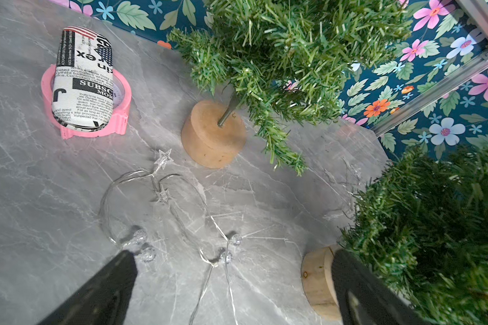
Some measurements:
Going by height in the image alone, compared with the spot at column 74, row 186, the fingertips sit lower.
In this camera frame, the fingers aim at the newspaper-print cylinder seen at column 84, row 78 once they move up.
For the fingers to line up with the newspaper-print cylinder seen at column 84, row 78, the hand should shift 7 in left.
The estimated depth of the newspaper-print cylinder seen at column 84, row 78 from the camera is 10 in.
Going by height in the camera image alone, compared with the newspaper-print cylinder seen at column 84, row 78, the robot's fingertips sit lower.
